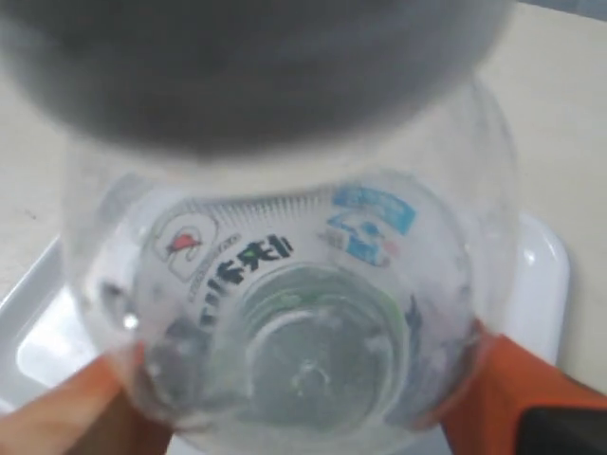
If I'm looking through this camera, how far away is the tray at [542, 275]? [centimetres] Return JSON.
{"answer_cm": 22.5}
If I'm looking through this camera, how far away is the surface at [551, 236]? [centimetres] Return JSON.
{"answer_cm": 23.8}
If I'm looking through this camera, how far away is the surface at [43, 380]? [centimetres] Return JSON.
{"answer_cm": 21.6}
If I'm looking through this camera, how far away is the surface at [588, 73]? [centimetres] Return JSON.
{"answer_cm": 30.0}
